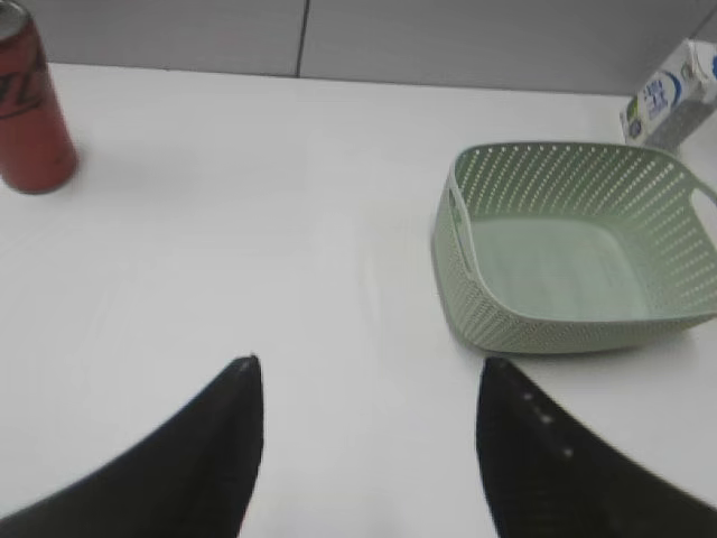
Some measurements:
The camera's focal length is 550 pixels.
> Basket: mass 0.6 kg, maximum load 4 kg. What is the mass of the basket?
0.6 kg
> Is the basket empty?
Yes, there is nothing inside the basket.
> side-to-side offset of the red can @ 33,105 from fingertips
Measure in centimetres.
Best guess: 20.9 cm to the left.
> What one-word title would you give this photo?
Tabletop
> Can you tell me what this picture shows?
A pale green basket, a red can and a partly visible carton sit on a white surface, with two dark gripper fingers reaching in from the bottom.
